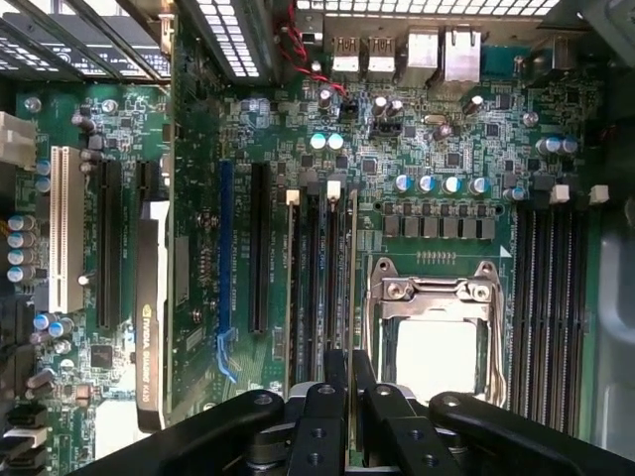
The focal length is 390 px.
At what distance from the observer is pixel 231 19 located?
143 millimetres

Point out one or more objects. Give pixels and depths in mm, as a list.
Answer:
- graphics card (150, 328): 143 mm
- CPU socket (432, 338): 207 mm

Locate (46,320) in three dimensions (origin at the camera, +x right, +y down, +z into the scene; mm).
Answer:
(-143, 42, 205)

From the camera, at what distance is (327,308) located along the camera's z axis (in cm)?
20.9

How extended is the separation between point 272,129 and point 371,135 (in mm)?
53

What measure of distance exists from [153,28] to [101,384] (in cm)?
18.3

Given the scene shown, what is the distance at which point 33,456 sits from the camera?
0.683 feet

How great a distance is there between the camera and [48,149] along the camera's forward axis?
0.210 m

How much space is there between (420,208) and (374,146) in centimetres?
4.2

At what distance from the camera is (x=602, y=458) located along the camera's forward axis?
0.249 ft

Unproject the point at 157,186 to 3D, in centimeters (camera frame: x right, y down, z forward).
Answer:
(-8.6, -3.0, 20.9)

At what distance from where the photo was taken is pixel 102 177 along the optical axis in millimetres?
202

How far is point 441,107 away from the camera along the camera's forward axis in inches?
8.29

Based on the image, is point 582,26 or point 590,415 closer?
point 582,26

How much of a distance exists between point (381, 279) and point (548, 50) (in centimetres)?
14.0

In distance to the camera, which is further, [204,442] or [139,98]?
[139,98]

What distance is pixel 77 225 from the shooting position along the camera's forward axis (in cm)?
20.5
